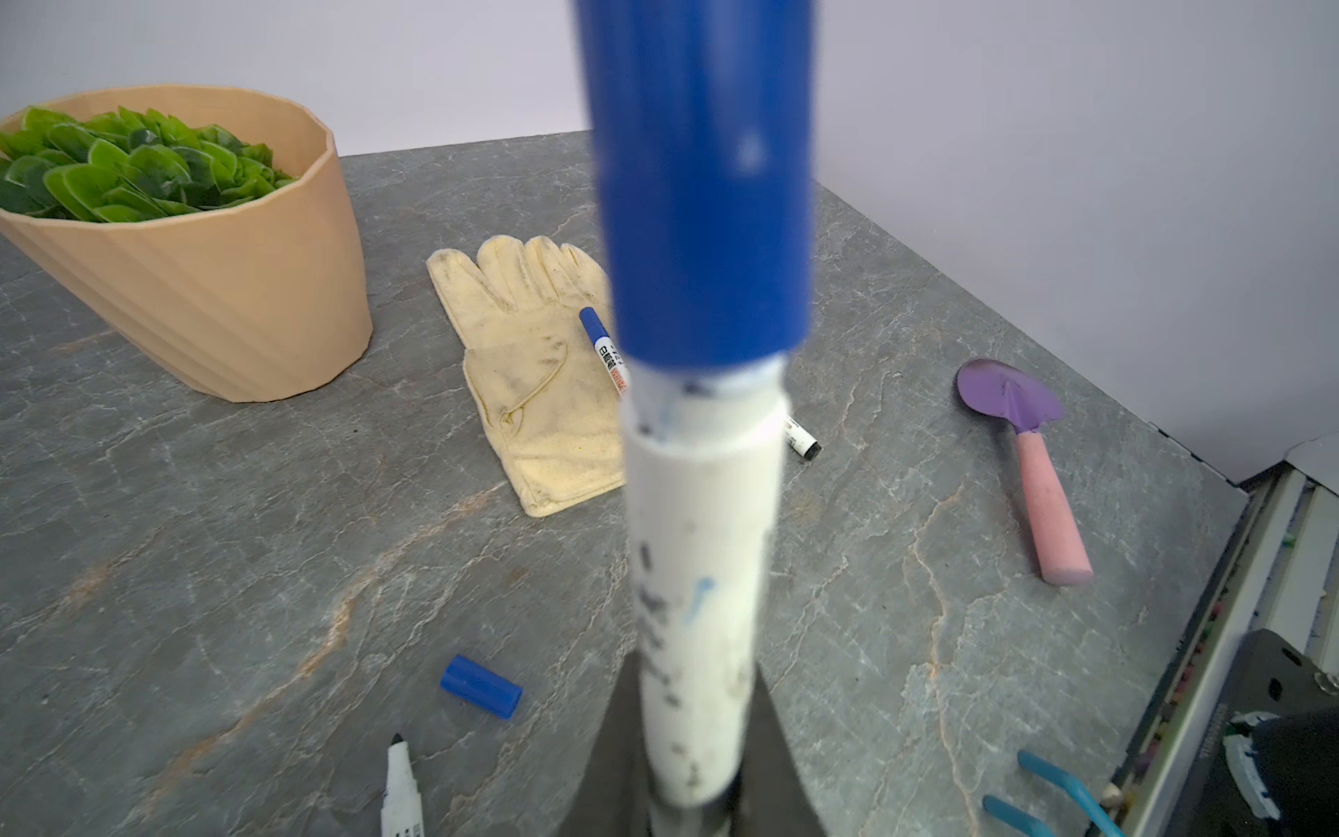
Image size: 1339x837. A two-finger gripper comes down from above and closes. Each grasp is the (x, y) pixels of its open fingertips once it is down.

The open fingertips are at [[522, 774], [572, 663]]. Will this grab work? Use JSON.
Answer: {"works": false, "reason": "misses"}

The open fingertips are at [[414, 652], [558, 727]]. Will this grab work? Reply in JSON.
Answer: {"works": true}

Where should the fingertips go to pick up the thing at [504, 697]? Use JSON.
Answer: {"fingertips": [[460, 735], [506, 649]]}

